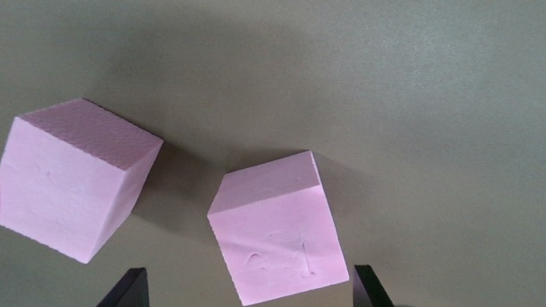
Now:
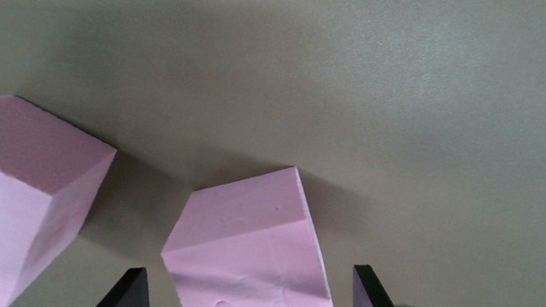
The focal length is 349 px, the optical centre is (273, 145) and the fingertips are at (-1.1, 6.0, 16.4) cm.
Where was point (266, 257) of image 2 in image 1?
[289, 216]
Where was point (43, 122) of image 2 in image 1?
[107, 119]
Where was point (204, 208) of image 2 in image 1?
[237, 184]
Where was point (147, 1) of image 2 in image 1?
[188, 19]
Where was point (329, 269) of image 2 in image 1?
[341, 237]
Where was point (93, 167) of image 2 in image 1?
[149, 153]
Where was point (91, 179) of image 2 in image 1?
[146, 163]
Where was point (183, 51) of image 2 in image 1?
[217, 58]
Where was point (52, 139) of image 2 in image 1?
[116, 131]
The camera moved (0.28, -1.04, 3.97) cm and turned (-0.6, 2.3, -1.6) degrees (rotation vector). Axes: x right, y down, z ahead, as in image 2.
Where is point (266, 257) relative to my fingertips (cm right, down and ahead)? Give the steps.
Same point in image 1: (289, 216)
Lens distortion: small
Corrected for the turn = (289, 216) rotated by (0.6, -2.3, 1.6) degrees = (273, 212)
Shift in y = 212 - 257 = -45 px
Pixels from centre = 212 - 145 = 67 px
Depth = (focal length * move down - pixels from centre * move ahead) / shift = (349 * (-1.04) - 67 * 3.97) / (-45) = (-362.96 - 265.99) / (-45) = -628.95 / (-45) = 14.0 cm
Right of the camera = (x - centre x) * depth / focal length = (266 - 273) * 14.0 / 349 = -0.3 cm
Down from the camera = (y - centre y) * depth / focal length = (257 - 145) * 14.0 / 349 = 4.5 cm
From the fingertips = (right, down, depth) - fingertips = (-0.3, 4.5, 14.0) - (-1.1, 6.0, 16.4) = (0.8, -1.5, -2.4) cm
Between the fingers? maybe
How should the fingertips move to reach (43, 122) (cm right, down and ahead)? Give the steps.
Same point in image 1: (107, 119)
Lens distortion: small
Corrected for the turn = (107, 119) rotated by (0.6, -2.3, 1.6) degrees = (90, 110)
Shift in x = 90 - 43 = 47 px
Pixels from centre = 90 - 273 = -183 px
Depth = (focal length * move right - pixels from centre * move ahead) / shift = (349 * 0.28 - (-183) * 3.97) / 47 = (97.72 - (-726.51)) / 47 = 824.23 / 47 = 17.5 cm
Right of the camera = (x - centre x) * depth / focal length = (43 - 273) * 17.5 / 349 = -11.5 cm
Down from the camera = (y - centre y) * depth / focal length = (122 - 145) * 17.5 / 349 = -1.2 cm
From the fingertips = (right, down, depth) - fingertips = (-11.5, -1.2, 17.5) - (-1.1, 6.0, 16.4) = (-10.4, -7.2, 1.1) cm
Between the fingers? no
